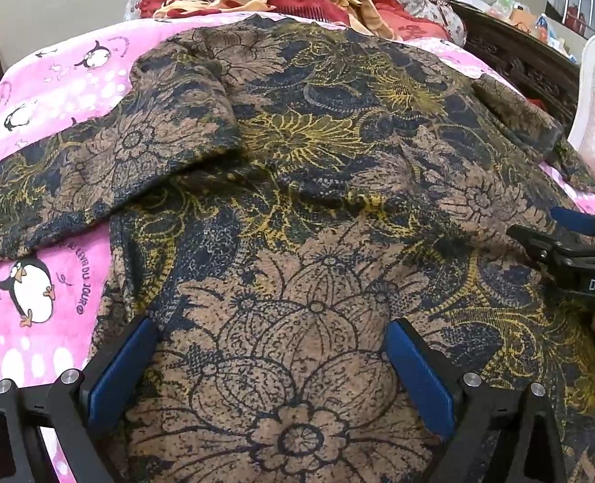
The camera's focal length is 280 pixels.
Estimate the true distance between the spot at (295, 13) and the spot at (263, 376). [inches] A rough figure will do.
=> 32
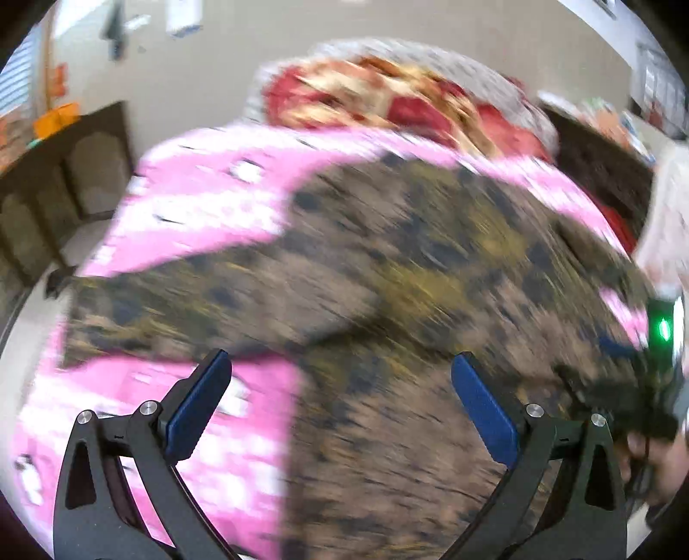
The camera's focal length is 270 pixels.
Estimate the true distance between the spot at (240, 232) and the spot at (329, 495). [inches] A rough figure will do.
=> 11
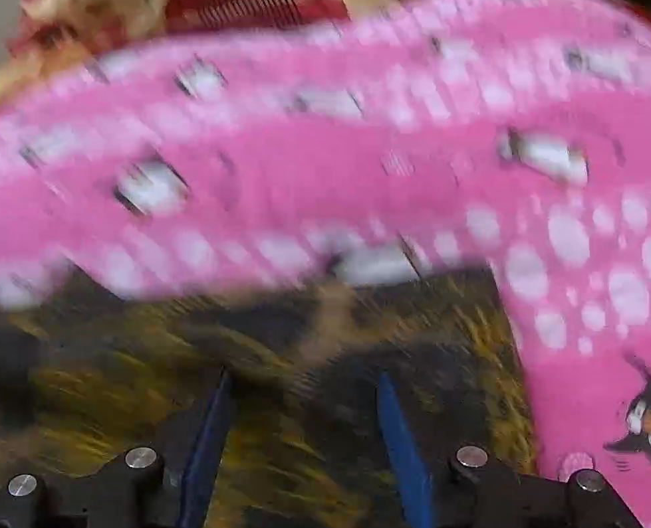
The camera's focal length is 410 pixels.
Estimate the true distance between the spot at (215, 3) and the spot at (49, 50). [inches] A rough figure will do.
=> 10
